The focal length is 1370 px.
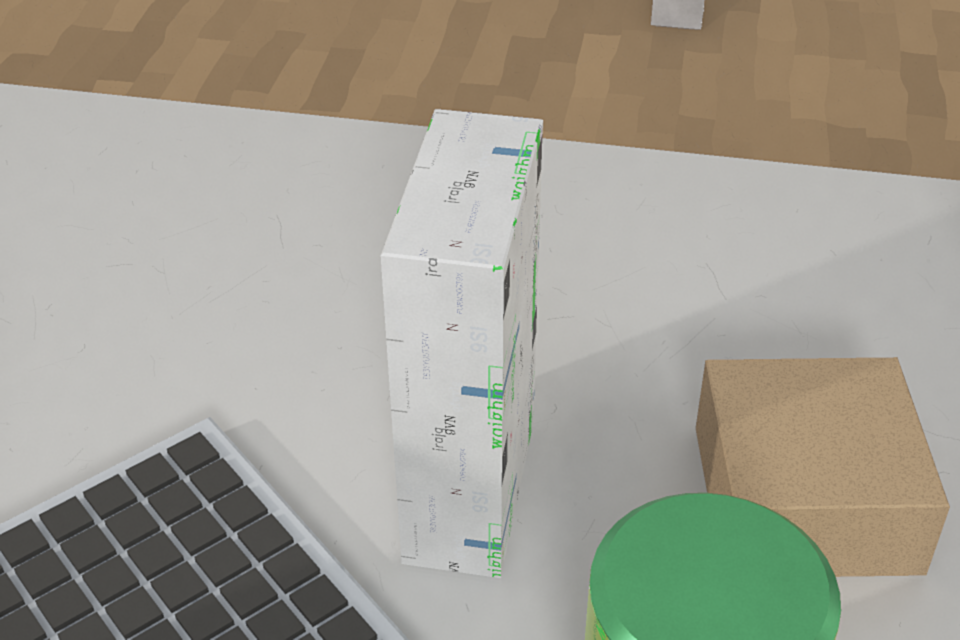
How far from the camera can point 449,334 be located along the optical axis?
45.7 cm

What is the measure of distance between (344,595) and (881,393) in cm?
23.0

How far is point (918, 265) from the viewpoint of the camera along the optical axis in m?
0.683

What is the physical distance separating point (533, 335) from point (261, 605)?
0.151 m

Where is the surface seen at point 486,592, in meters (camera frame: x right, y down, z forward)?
(0.003, 0.107, 0.536)

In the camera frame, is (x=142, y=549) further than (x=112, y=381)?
No

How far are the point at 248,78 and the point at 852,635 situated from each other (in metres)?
1.718

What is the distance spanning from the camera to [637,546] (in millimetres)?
414

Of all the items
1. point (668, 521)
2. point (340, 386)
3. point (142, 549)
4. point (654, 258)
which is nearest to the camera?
point (668, 521)

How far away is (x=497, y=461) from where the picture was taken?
495 millimetres

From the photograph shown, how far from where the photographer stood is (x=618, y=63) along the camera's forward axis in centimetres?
211.9

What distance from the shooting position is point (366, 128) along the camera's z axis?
775 millimetres

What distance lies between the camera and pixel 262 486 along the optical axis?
559 millimetres

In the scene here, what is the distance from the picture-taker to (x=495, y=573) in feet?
1.767

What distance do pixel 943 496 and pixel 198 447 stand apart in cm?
29.7

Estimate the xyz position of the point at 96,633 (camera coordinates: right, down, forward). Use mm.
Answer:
(-141, 115, 502)

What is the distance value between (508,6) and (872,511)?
1837mm

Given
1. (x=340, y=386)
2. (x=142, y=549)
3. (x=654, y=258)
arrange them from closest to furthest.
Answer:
(x=142, y=549), (x=340, y=386), (x=654, y=258)

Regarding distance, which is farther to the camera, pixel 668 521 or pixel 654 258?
pixel 654 258

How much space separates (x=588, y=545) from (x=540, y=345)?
0.391ft

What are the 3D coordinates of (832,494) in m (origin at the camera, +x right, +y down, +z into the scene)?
(0.133, 0.066, 0.516)

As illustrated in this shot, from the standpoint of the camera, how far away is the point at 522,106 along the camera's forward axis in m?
2.031
